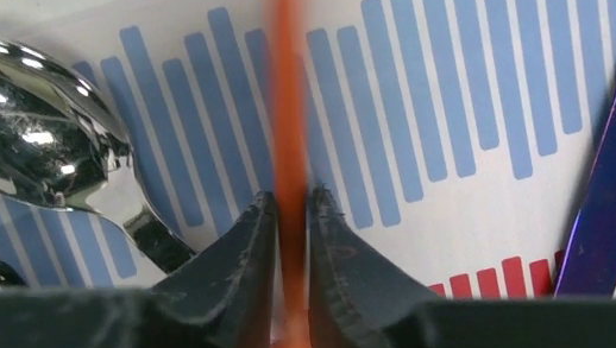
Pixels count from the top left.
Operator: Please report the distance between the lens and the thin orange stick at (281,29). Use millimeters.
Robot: Roughly 139mm.
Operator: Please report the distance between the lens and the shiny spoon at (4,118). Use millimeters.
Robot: Roughly 120mm.
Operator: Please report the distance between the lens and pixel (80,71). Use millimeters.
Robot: Roughly 140mm.
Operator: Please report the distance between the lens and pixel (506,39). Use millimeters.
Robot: Roughly 142mm.
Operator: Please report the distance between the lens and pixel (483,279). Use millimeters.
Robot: Roughly 164mm.
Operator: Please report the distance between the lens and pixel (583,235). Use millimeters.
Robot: Roughly 157mm.
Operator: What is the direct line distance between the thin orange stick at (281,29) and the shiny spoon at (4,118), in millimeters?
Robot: Around 73mm, point to point.
